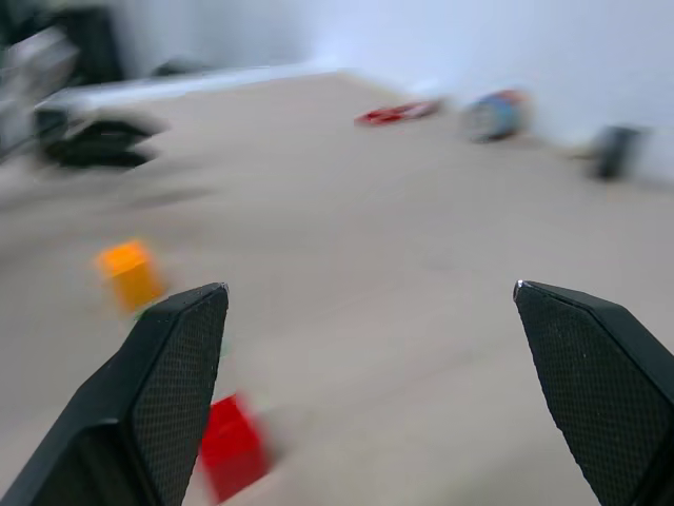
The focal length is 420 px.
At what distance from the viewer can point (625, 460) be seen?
0.212 feet

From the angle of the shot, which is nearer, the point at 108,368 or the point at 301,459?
the point at 108,368

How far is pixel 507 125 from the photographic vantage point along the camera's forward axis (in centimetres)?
62.1

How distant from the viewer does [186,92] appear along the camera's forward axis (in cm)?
84.8

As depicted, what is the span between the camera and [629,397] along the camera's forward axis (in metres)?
0.064

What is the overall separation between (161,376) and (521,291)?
3.17 inches

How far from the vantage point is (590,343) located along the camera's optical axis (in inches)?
2.87

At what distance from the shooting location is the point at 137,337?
0.225 ft

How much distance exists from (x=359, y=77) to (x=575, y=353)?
86.2 cm

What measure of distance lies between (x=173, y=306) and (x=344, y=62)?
0.885 metres

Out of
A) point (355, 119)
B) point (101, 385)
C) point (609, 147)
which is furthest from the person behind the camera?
point (355, 119)

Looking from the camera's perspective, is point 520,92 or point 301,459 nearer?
point 301,459

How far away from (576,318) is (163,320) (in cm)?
7.5

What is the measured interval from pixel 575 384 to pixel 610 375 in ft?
0.036

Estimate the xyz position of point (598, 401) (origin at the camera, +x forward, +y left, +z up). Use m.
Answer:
(0.071, -0.046, -0.025)

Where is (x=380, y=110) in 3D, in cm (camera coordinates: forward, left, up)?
(73.5, -8.7, 25.3)

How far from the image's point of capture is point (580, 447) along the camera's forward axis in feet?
0.249

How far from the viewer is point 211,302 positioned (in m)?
0.080

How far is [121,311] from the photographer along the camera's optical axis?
31.2 cm

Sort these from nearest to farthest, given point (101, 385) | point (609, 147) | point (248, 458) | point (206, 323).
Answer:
point (101, 385), point (206, 323), point (248, 458), point (609, 147)

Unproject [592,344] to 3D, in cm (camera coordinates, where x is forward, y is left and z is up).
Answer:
(7.2, -4.6, -1.6)

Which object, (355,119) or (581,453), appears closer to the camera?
(581,453)

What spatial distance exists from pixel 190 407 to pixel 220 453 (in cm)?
12.6
